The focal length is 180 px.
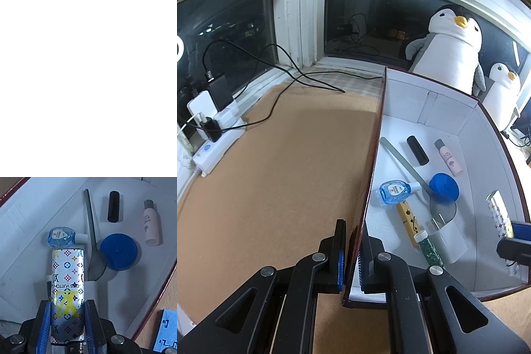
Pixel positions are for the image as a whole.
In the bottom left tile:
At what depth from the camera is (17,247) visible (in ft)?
0.81

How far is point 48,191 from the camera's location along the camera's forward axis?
0.23 meters

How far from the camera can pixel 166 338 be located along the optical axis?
18.9cm

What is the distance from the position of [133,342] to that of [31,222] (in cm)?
21.8

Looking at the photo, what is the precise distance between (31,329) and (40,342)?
13mm

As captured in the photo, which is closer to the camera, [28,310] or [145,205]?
[28,310]

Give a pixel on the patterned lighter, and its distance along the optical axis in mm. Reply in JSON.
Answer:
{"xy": [67, 287], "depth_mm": 119}

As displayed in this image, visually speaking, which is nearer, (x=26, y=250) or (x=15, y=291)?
(x=15, y=291)

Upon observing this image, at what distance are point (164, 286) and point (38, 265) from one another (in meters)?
0.18

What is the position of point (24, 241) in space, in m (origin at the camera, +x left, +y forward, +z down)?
(0.095, 0.252, -0.036)

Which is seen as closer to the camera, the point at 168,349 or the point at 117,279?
the point at 168,349

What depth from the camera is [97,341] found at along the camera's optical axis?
80 mm

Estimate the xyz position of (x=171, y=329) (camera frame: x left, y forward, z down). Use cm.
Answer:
(-10.2, 19.2, 7.7)

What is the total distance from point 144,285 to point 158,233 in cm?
7.4

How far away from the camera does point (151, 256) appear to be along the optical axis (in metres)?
0.24

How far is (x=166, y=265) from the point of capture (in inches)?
8.98

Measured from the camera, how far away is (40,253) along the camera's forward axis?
10.09 inches

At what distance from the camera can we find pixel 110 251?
231 millimetres
